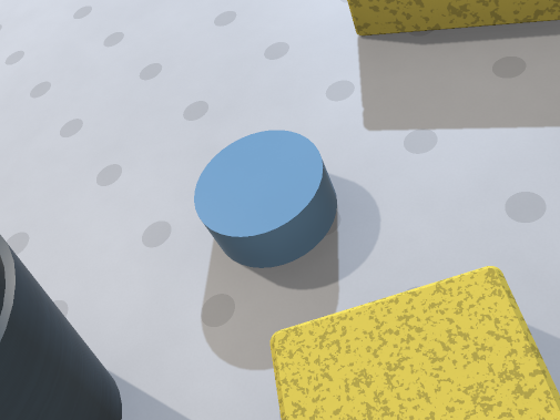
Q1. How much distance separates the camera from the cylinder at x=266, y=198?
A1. roughly 9.3 inches

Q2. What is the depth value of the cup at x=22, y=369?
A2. roughly 6.5 inches

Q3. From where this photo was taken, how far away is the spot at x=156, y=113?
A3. roughly 12.9 inches

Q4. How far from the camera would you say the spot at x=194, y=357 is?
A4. roughly 9.0 inches

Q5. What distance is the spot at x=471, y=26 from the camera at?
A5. roughly 11.3 inches

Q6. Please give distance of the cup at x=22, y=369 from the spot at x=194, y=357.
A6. roughly 2.9 inches

